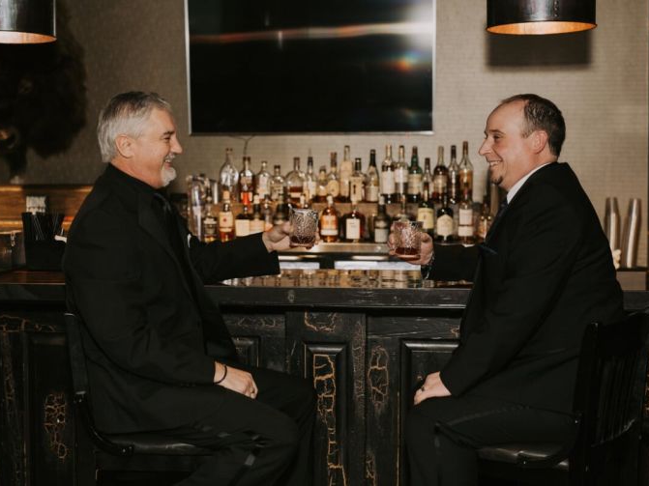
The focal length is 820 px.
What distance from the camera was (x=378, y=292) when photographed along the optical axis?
8.03ft

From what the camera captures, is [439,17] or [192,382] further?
[439,17]

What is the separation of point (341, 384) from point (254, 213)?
2.52 meters

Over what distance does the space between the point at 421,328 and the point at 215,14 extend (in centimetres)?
343

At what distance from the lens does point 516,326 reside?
2018 millimetres

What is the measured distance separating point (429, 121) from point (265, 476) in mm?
3530

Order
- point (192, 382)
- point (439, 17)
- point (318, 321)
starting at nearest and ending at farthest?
point (192, 382) < point (318, 321) < point (439, 17)

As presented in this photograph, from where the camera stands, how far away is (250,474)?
6.75 feet

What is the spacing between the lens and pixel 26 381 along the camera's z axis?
2.67 meters

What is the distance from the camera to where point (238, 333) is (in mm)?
2628

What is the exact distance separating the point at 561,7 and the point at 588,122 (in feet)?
8.27

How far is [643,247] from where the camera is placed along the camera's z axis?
524cm

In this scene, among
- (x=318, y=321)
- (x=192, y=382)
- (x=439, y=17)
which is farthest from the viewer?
(x=439, y=17)

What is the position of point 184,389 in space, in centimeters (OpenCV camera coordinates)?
(-36, 37, 207)

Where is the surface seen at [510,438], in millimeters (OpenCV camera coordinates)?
(461, 485, 2029)

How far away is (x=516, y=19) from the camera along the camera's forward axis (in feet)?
9.10

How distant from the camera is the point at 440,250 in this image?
2640 mm

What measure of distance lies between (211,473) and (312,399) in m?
0.46

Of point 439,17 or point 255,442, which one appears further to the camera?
point 439,17

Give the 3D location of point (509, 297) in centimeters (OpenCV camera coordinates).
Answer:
(46, 13, 203)

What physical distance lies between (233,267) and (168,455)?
696mm

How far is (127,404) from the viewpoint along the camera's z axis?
207cm
